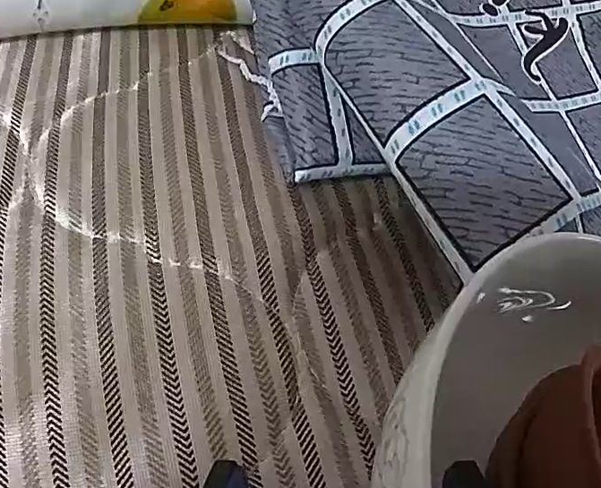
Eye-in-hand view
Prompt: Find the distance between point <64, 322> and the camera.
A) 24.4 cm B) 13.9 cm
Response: B) 13.9 cm

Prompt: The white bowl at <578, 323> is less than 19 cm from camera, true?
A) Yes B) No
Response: A) Yes

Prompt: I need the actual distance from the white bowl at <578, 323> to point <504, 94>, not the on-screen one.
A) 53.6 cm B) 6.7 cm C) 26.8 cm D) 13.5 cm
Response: B) 6.7 cm

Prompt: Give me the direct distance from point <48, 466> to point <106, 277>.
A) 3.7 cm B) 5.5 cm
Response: B) 5.5 cm

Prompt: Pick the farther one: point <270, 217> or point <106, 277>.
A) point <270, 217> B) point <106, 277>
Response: A) point <270, 217>

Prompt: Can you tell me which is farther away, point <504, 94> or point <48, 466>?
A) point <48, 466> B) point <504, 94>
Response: B) point <504, 94>

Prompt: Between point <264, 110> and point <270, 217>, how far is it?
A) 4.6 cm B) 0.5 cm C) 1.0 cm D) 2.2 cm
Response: A) 4.6 cm

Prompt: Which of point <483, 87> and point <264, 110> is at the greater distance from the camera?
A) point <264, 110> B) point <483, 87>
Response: A) point <264, 110>

